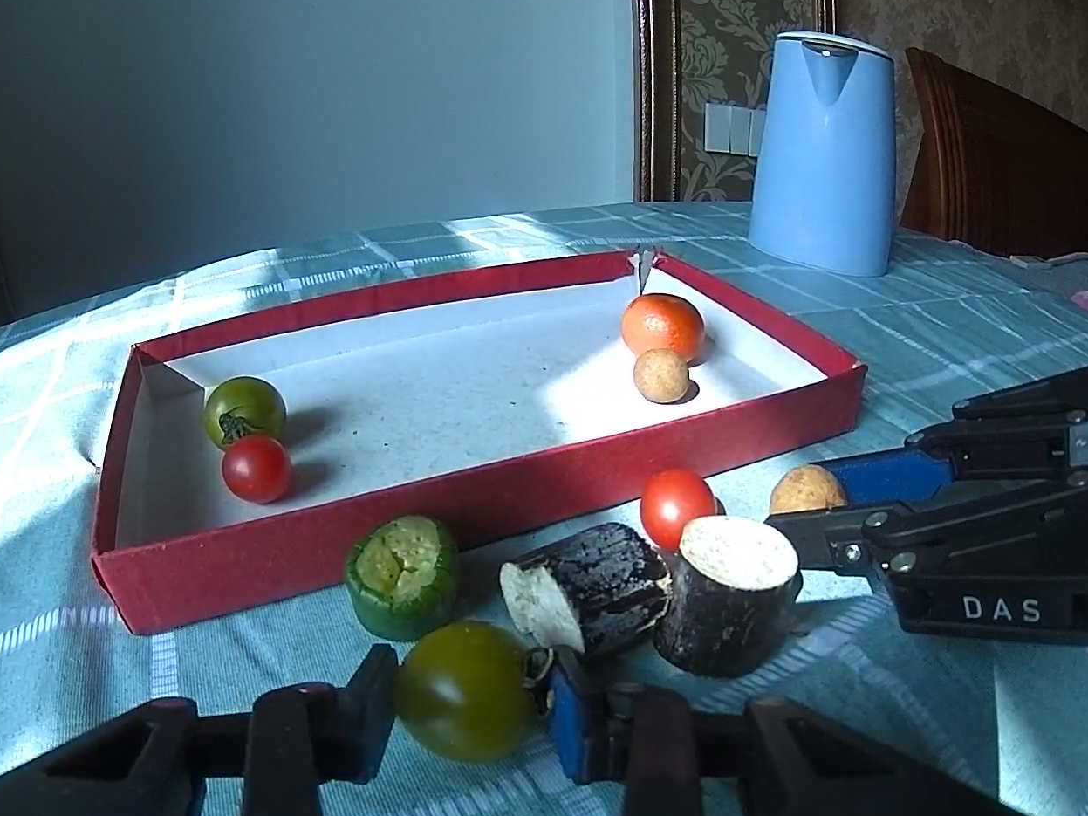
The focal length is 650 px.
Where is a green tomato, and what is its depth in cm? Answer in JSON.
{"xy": [463, 690], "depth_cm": 13.4}
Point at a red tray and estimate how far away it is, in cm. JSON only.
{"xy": [754, 437], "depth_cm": 23.7}
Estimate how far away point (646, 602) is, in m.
0.160
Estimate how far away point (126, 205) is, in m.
0.974
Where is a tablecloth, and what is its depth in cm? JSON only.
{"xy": [11, 609], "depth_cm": 19.2}
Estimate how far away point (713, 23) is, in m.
0.826
